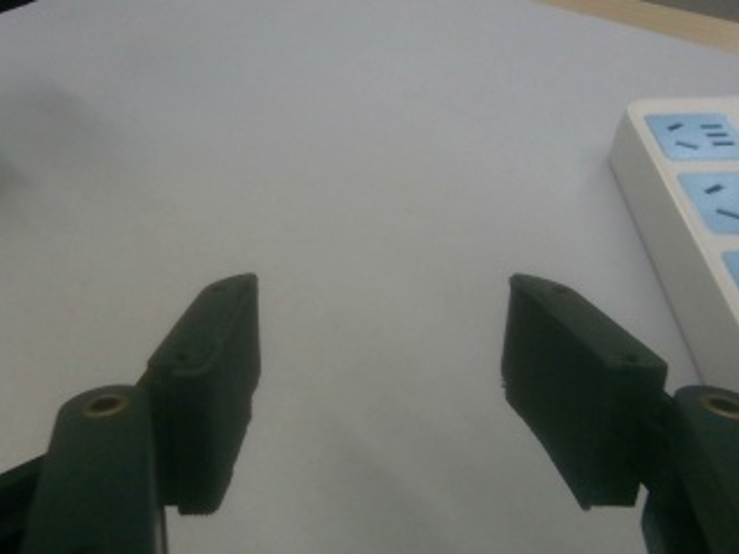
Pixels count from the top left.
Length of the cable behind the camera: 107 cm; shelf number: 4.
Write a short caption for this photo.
Open gripper over a pale surface

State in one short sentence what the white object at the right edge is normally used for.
It is used to plug several electrical devices into one power source.

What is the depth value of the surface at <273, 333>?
19.3cm

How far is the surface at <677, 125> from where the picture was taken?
22.4cm

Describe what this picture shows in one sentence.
Two dark gripper fingers are held open above a plain pale surface, with a white power strip with blue socket panels partly visible at the right edge.

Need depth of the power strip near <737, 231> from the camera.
18.2cm

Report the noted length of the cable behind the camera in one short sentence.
The cable behind the camera is 107 cm long.

